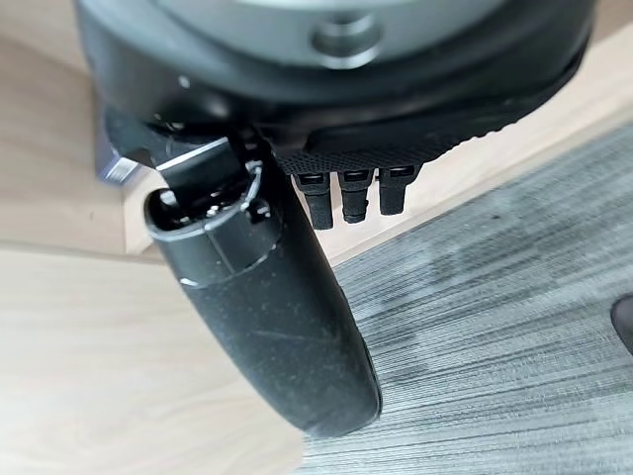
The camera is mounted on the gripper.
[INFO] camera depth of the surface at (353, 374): 9.0 cm
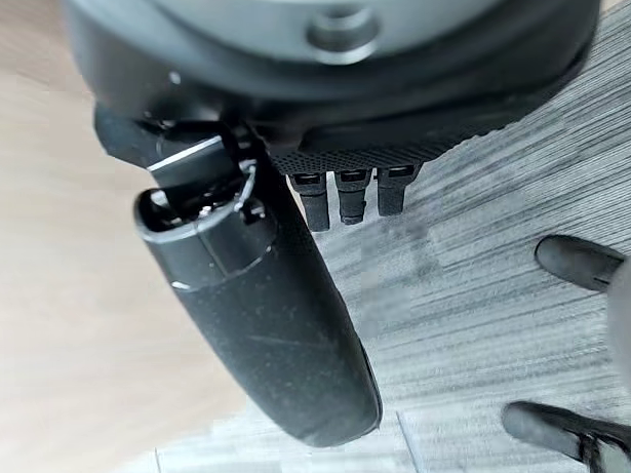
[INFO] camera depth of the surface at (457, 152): 58.2 cm
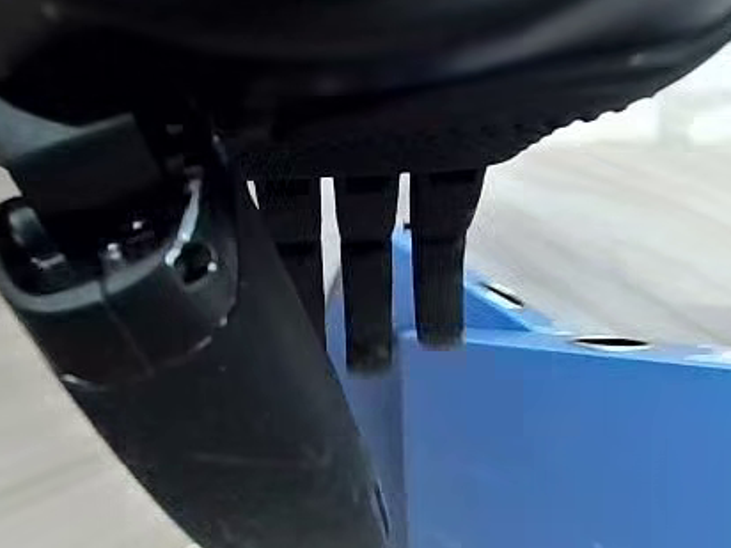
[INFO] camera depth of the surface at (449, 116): 6.9 cm
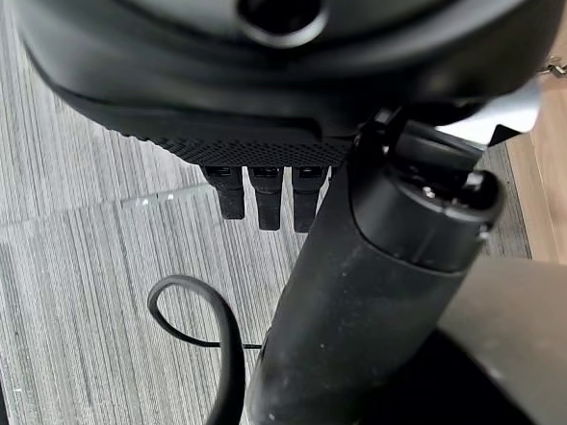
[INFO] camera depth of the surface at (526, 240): 54.7 cm
